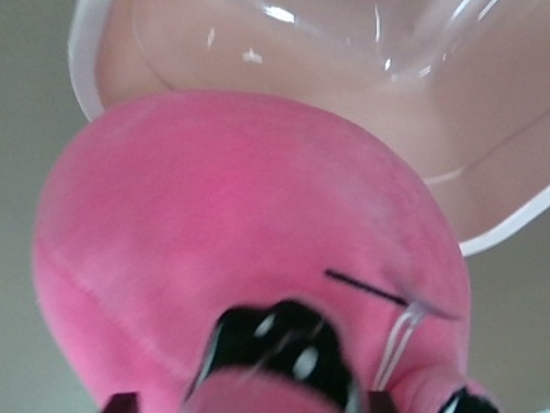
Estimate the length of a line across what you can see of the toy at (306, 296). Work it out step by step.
Real size: about 13.9 cm
Opposite edges: (85, 385), (453, 238)
Apparent size = sqrt((453 - 85)^2 + (385 - 238)^2) = 396 px
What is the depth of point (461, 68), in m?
0.40
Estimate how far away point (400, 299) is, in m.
0.19
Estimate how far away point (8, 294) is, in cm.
65.1
